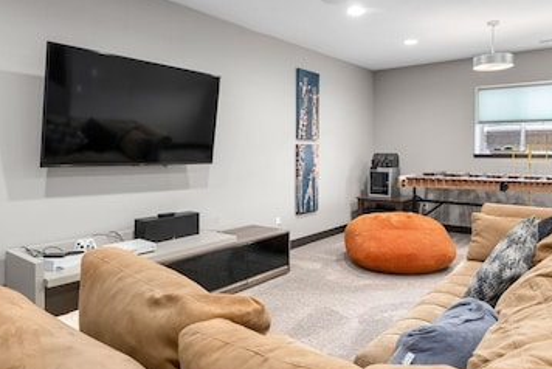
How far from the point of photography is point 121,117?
327 centimetres

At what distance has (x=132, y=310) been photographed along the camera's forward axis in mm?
1197

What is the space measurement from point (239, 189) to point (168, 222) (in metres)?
1.07

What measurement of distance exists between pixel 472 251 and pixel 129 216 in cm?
259

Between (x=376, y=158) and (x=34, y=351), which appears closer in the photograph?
(x=34, y=351)

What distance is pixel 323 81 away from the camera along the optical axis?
554 cm

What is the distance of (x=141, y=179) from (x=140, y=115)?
57cm

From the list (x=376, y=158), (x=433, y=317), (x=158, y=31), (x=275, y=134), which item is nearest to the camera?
(x=433, y=317)

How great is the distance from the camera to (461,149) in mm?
5829

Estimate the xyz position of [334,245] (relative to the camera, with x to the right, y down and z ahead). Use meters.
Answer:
(0.71, 0.72, 5.31)

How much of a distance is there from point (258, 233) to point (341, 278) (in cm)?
87

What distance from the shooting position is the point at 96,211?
3413 millimetres

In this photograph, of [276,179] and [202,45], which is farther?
[276,179]

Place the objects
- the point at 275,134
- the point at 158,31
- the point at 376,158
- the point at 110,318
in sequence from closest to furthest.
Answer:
1. the point at 110,318
2. the point at 158,31
3. the point at 275,134
4. the point at 376,158

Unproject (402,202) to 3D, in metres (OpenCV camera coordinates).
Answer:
(1.71, 0.22, 5.82)

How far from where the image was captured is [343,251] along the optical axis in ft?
16.3

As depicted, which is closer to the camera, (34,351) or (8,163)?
(34,351)

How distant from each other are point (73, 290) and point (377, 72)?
17.2ft

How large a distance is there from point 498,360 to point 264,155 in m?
4.02

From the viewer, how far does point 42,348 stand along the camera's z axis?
1029 mm

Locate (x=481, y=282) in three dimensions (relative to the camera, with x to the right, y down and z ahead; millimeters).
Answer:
(954, 450, 2006)

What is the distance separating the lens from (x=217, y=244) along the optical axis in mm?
3558

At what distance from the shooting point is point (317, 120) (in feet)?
17.9
